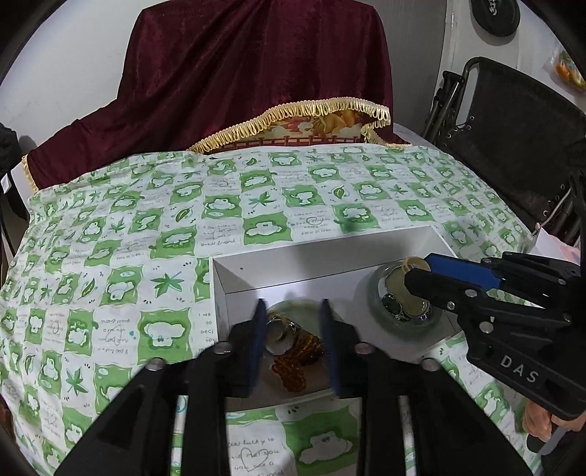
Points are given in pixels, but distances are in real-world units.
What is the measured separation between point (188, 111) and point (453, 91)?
0.790 meters

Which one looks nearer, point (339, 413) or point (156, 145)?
point (339, 413)

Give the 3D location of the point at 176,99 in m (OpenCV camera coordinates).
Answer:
(-0.170, -0.217, 0.240)

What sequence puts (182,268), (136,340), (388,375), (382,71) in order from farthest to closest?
1. (382,71)
2. (182,268)
3. (136,340)
4. (388,375)

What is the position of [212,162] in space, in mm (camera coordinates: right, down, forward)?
(-125, -134, 313)

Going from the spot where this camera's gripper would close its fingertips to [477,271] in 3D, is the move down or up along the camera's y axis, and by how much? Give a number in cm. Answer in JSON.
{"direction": "up", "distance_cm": 2.0}

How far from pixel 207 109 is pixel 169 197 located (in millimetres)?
155

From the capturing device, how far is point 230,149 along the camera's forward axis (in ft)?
1.150

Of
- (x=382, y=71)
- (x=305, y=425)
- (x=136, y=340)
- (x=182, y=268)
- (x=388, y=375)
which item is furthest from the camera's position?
(x=382, y=71)

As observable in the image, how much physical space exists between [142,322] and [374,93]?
445 mm

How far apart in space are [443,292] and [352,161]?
0.280 m

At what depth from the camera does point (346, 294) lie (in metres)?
0.175

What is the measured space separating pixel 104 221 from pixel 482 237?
0.516 metres

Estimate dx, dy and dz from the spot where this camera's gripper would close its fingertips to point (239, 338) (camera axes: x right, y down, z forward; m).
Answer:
(-0.021, 0.000, -0.049)

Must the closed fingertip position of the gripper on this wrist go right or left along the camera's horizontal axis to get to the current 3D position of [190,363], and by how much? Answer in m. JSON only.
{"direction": "left", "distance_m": 0.036}

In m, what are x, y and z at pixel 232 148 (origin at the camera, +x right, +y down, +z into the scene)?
(-0.105, -0.173, 0.350)

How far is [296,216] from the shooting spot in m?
0.233

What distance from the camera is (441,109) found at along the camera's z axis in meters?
0.529

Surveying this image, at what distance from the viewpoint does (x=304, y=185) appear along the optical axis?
0.275 metres

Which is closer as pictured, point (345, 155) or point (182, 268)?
point (182, 268)

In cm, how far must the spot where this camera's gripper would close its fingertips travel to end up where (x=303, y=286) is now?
4.8

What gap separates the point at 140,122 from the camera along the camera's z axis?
0.235 meters

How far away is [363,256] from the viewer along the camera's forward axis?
17.8 cm

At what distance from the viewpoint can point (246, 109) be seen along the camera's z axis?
0.305m

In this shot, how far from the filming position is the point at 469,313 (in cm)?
8.2

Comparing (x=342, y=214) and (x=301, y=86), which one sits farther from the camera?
(x=301, y=86)

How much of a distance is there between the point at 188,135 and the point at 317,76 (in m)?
0.227
